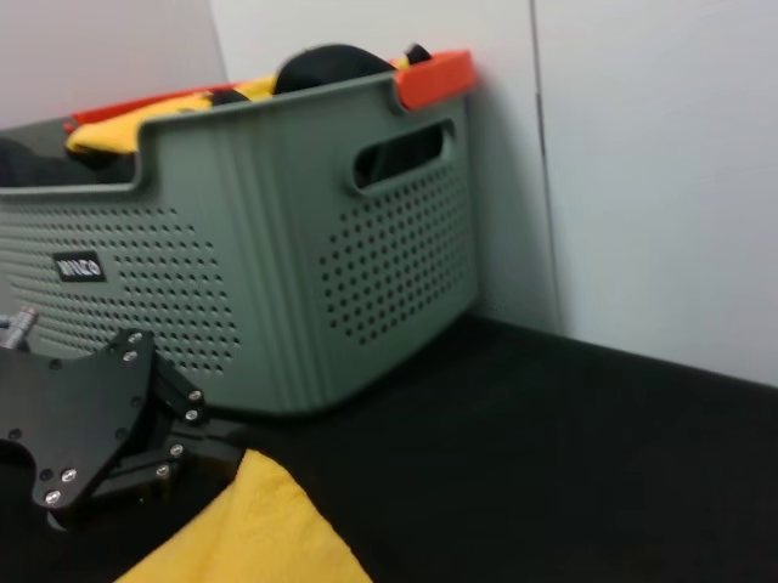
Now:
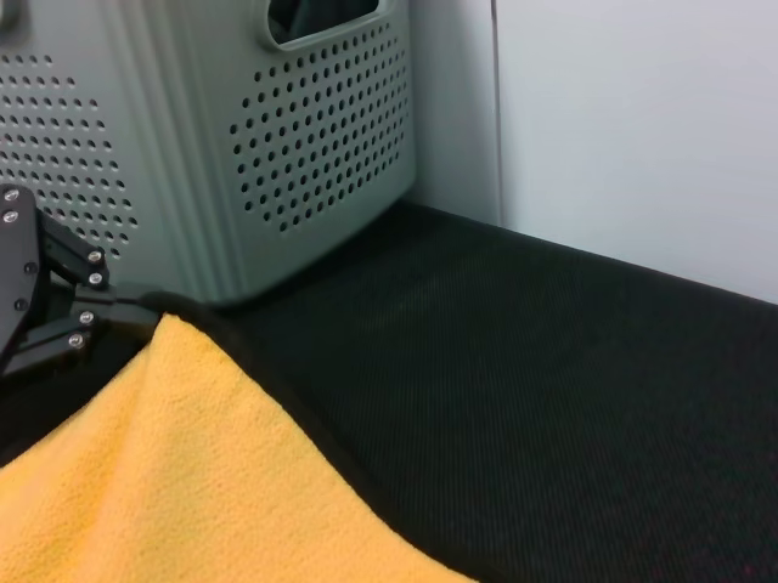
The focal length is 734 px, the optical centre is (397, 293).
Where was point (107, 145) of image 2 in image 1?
[218, 278]
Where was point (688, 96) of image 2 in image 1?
[724, 216]
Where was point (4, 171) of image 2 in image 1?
[127, 302]
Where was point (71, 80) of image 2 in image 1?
[191, 227]
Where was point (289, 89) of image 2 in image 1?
[369, 225]
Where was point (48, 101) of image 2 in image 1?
[170, 244]
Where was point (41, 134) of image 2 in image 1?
[162, 271]
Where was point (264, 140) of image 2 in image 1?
[347, 268]
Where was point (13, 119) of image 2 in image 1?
[139, 259]
